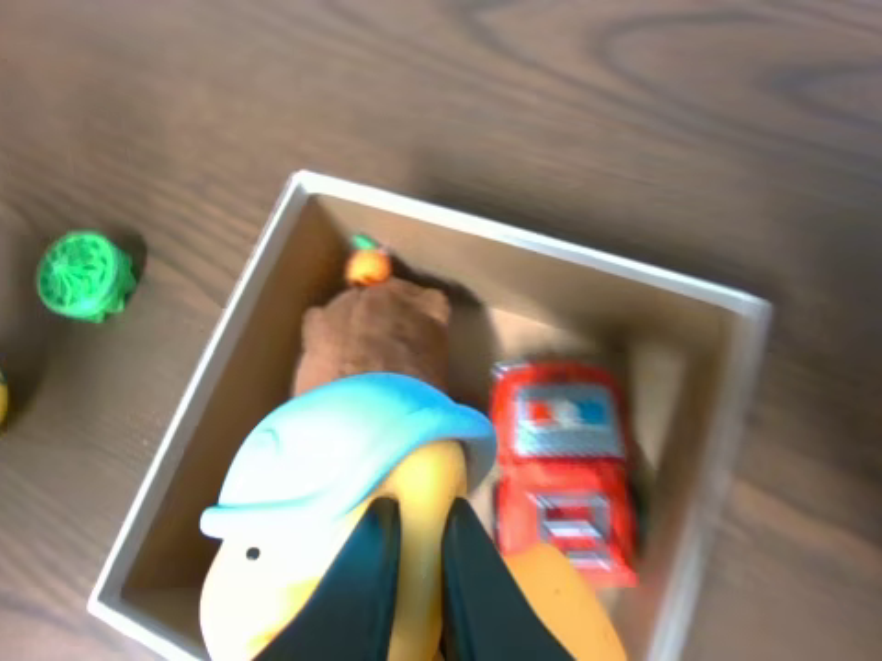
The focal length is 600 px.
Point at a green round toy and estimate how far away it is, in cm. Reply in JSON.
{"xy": [85, 283], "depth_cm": 34.5}
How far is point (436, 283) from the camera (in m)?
0.309
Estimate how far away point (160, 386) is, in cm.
34.6
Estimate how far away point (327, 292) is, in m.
0.292
